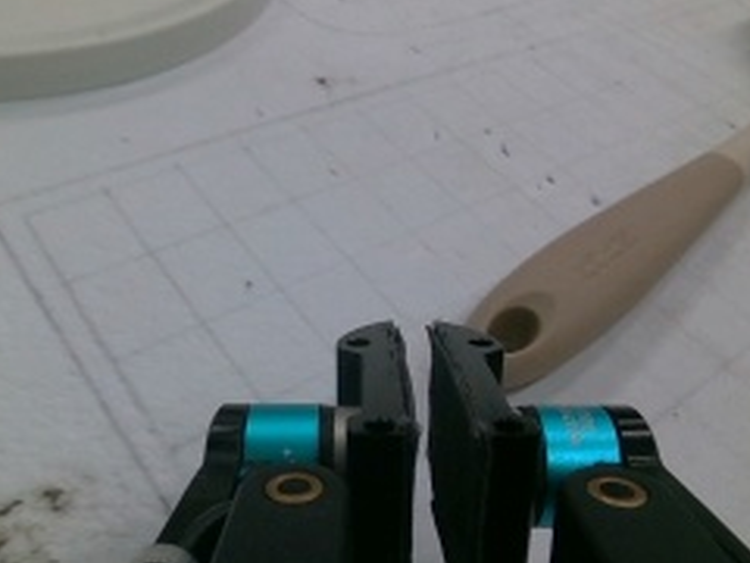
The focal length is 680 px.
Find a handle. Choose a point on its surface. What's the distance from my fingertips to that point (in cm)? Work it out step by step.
Where the fingertips would meet: pixel (405, 395), depth: about 11.4 cm
Handle: pixel (589, 276), depth: about 15.4 cm
Ahead = object depth - fingertip depth = 15.4 - 11.4 = 4.0 cm
Right of the fingertips: about 4.5 cm
Down from the fingertips: about -2.4 cm
Distance = sqrt(ahead^2 + right^2 + down^2) = sqrt(4.0^2 + 4.5^2 + (-2.4)^2) = 6.5 cm
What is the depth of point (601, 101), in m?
0.23
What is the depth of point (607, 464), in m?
0.07
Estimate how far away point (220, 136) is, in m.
0.19
